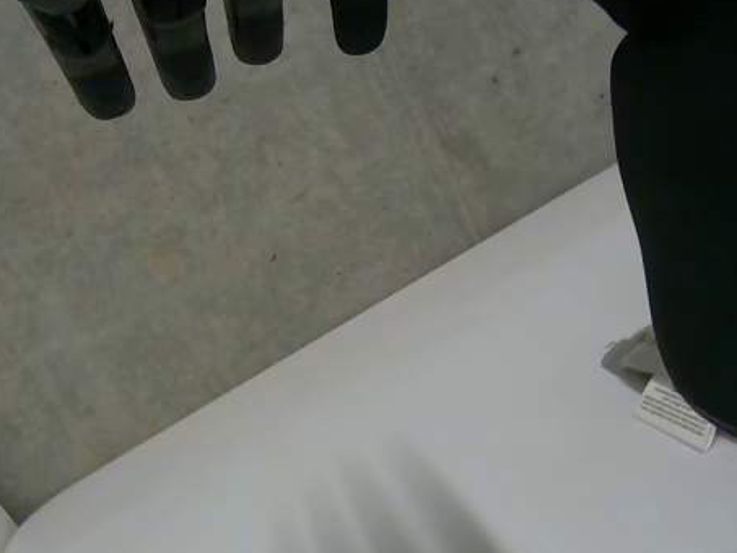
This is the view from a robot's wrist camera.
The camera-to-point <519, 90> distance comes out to 71.6 cm.
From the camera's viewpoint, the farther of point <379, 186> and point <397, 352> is point <379, 186>.
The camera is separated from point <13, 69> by 59.9 cm.
